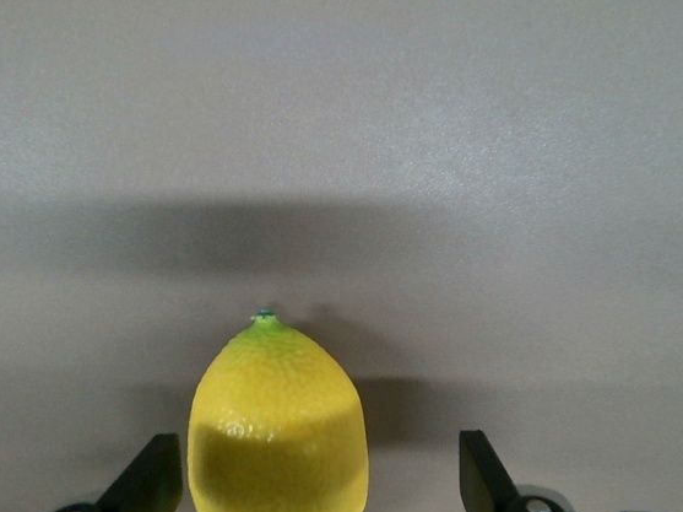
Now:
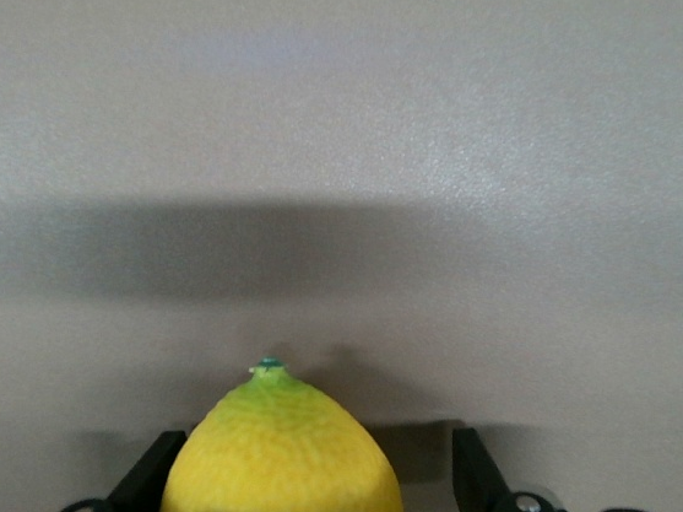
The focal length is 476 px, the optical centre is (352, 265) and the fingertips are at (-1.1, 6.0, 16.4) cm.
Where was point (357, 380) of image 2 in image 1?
[339, 334]
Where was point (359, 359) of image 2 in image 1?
[341, 316]
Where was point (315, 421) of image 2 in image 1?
[294, 352]
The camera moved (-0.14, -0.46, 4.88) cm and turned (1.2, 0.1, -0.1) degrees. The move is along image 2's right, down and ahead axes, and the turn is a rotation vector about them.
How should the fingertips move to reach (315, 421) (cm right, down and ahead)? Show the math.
In image 1: (294, 352)
Lens distortion: small
Corrected for the turn = (294, 352) rotated by (-1.2, -0.1, 0.1) degrees = (293, 362)
Parallax in y = 362 - 421 = -59 px
Pixels from centre = 362 - 265 = 97 px
Depth = (focal length * move down - pixels from centre * move ahead) / parallax = (476 * (-0.46) - 97 * 4.88) / (-59) = (-218.96 - 473.36) / (-59) = -692.32 / (-59) = 11.7 cm
Right of the camera = (x - centre x) * depth / focal length = (315 - 352) * 11.7 / 476 = -0.9 cm
Down from the camera = (y - centre y) * depth / focal length = (421 - 265) * 11.7 / 476 = 3.8 cm
From the fingertips = (right, down, depth) - fingertips = (-0.9, 3.8, 11.7) - (-1.1, 6.0, 16.4) = (0.2, -2.2, -4.7) cm
Is that point where the fingertips would close? no
